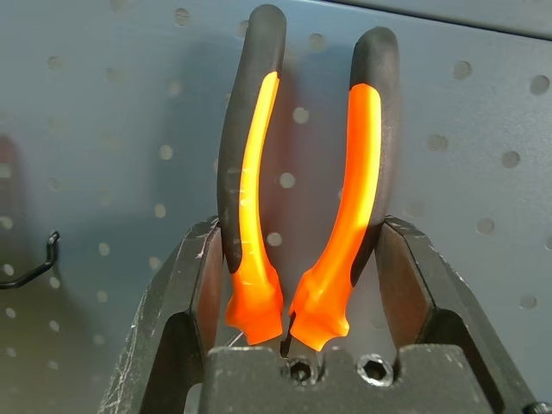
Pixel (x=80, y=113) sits 14.5 cm from the camera.
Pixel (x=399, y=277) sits 10.6 cm from the camera.
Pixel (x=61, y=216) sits 15.9 cm from the camera.
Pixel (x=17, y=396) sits 19.2 cm from the camera.
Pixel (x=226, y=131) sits 11.5 cm from the camera.
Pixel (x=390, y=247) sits 11.4 cm from the camera.
